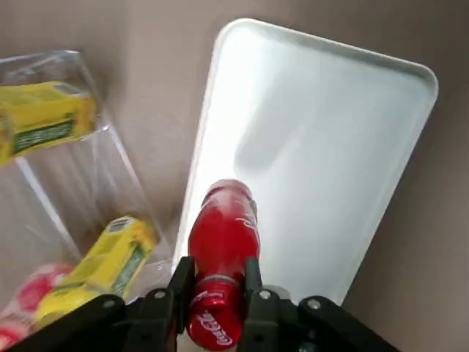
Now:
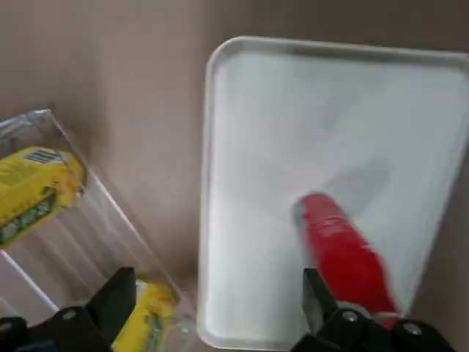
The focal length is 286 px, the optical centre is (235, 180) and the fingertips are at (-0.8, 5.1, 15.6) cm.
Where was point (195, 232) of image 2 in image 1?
[183, 182]
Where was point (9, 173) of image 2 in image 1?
[42, 93]
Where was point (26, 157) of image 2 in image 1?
[52, 86]
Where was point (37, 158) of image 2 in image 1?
[61, 90]
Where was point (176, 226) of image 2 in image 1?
[168, 174]
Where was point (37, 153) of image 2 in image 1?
[61, 86]
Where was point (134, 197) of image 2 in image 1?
[136, 142]
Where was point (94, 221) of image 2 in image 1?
[99, 158]
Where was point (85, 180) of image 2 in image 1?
[98, 118]
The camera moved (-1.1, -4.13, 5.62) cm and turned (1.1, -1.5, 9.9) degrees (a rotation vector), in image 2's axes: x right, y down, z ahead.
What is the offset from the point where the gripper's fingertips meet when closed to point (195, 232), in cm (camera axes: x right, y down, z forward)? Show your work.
Match in image 1: (183, 182)
Lens distortion: small
Without the rotation = (183, 182) rotated by (-1.1, 1.5, -9.9) degrees = (192, 196)
Parallax in y = 196 - 232 = -36 px
Pixels from centre = 196 - 180 = 16 px
Depth = (focal length × move down - pixels from centre × move ahead) / parallax = (286 × (-4.13) - 16 × 5.62) / (-36) = (-1181.18 - 89.92) / (-36) = -1271.1 / (-36) = 35.3 cm
Right of the camera = (x - centre x) × depth / focal length = (195 - 235) × 35.3 / 286 = -4.9 cm
Down from the camera = (y - centre y) × depth / focal length = (232 - 180) × 35.3 / 286 = 6.4 cm
From the fingertips = (right, down, depth) - fingertips = (-4.9, 6.4, 35.3) - (-0.8, 5.1, 15.6) = (-4.1, 1.3, 19.7) cm
Between the fingers? no
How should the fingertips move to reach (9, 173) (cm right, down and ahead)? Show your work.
Match in image 1: (42, 93)
Lens distortion: small
Without the rotation = (42, 93) rotated by (-1.1, 1.5, -9.9) degrees = (42, 133)
Parallax in y = 133 - 173 = -40 px
Pixels from centre = 133 - 180 = -47 px
Depth = (focal length × move down - pixels from centre × move ahead) / parallax = (286 × (-4.13) - (-47) × 5.62) / (-40) = (-1181.18 - (-264.14)) / (-40) = -917.04 / (-40) = 22.9 cm
Right of the camera ≈ -18.4 cm
Down from the camera ≈ -0.5 cm
From the fingertips = (right, down, depth) - fingertips = (-18.4, -0.5, 22.9) - (-0.8, 5.1, 15.6) = (-17.6, -5.6, 7.3) cm
Between the fingers? no
